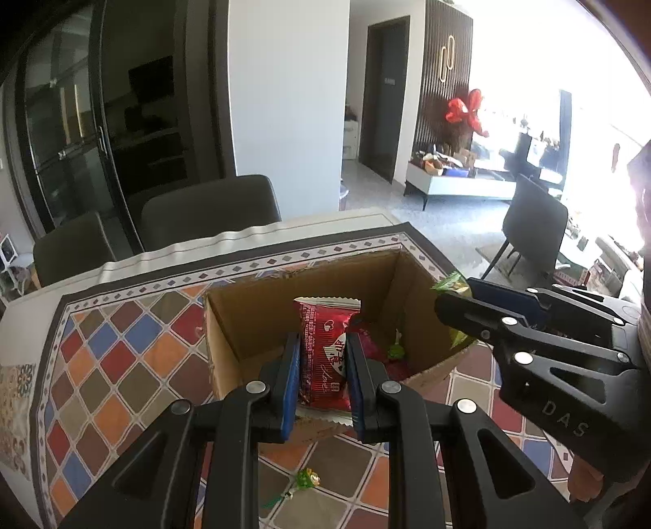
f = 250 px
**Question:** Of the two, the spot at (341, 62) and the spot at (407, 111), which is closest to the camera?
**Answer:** The spot at (341, 62)

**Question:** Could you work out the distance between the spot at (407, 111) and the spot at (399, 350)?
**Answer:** 2598 mm

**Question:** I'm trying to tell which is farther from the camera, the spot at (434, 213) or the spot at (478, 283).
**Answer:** The spot at (434, 213)

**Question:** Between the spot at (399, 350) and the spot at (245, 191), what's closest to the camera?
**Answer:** The spot at (399, 350)

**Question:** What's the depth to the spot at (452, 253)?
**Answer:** 1780 mm

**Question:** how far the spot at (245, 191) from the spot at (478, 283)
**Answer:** 586 mm

